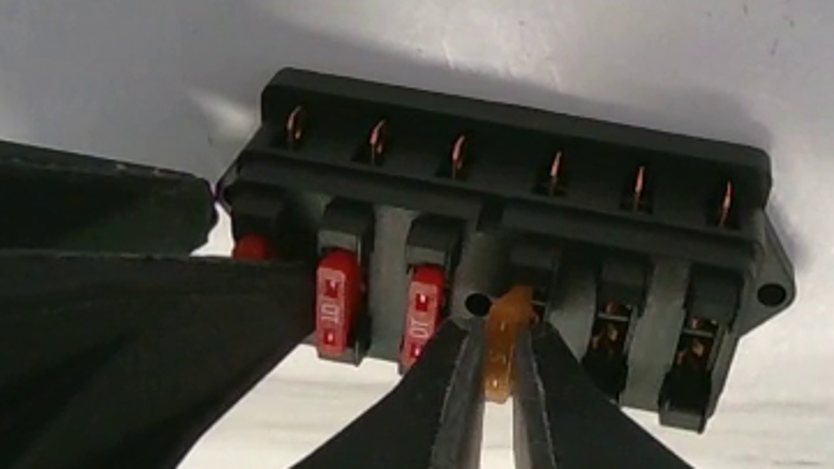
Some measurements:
Should the end effector go left or right so it's aligned with the black fuse box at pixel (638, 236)? Answer in JSON. Answer: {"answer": "right"}
How far forward must the end effector still travel before its fingertips come level with the black fuse box (cm)? Answer in JSON. Answer: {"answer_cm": 1.5}
